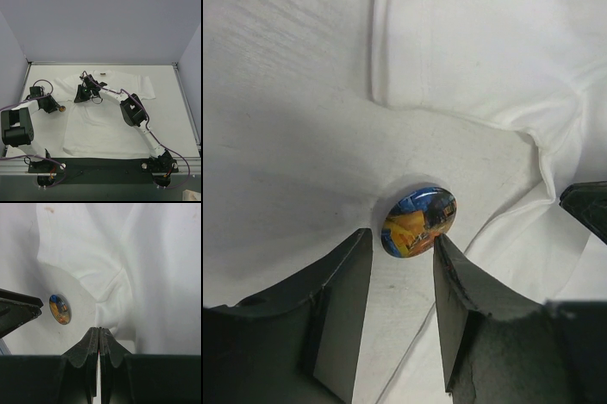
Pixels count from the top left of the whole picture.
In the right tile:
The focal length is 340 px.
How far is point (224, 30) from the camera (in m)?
0.099
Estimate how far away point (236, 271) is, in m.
0.134
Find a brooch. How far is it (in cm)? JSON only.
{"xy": [418, 221], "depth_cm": 16.2}
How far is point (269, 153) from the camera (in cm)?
12.1
